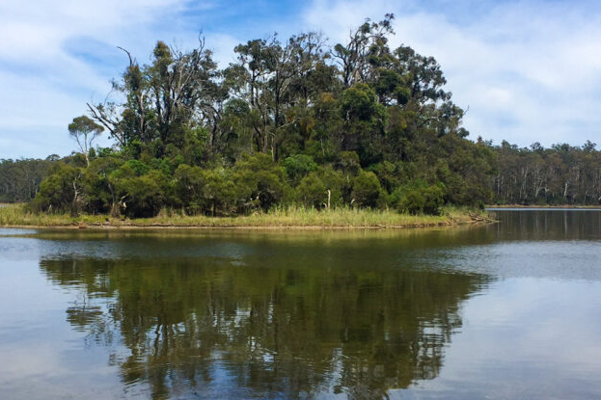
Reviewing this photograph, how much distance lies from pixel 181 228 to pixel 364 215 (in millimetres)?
12775

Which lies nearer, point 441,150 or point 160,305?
point 160,305

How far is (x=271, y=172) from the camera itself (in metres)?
48.3

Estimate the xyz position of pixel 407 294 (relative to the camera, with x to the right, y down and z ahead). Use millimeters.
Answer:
(2664, 2342, 17120)

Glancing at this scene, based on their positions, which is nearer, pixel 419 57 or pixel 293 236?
pixel 293 236

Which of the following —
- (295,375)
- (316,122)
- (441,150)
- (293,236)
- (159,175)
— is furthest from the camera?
(441,150)

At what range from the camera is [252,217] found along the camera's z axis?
46.0 meters

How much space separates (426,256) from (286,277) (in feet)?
28.7

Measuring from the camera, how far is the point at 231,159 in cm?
5803

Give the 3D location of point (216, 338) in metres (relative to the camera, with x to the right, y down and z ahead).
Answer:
(-1.43, 2.35, 11.56)

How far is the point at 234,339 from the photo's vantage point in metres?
11.5

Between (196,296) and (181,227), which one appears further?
(181,227)

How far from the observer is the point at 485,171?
249ft

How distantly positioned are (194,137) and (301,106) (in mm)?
9708

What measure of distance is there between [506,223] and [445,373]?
53710 millimetres

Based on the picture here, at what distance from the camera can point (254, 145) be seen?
192ft

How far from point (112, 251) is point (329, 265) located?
9.77m

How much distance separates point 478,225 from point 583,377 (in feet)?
161

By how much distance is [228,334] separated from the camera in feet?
39.1

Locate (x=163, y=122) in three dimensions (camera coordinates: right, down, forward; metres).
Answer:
(-11.98, -6.75, 58.04)

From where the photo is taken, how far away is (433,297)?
1678cm

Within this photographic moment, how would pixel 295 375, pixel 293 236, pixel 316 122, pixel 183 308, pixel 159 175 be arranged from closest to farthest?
pixel 295 375
pixel 183 308
pixel 293 236
pixel 159 175
pixel 316 122

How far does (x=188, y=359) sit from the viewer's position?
10.2 metres
